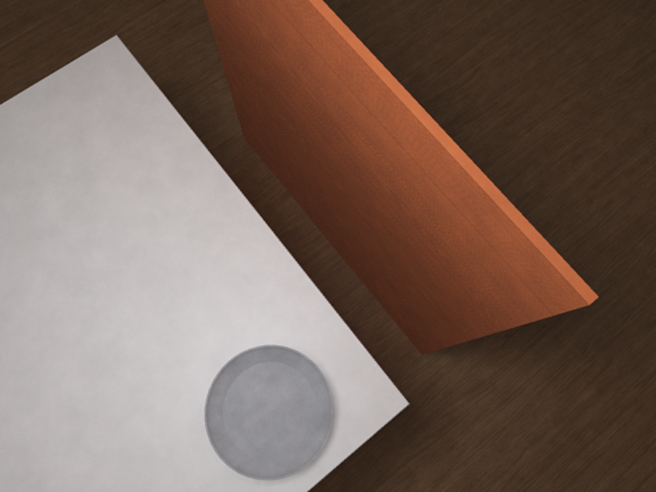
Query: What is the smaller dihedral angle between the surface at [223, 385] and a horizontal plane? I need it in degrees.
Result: 25
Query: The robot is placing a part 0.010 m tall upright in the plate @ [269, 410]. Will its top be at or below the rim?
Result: yes
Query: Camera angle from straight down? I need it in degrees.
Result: 16
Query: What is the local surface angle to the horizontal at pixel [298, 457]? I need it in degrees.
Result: 26
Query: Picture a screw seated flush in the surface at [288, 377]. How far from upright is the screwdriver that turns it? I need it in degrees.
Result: 0
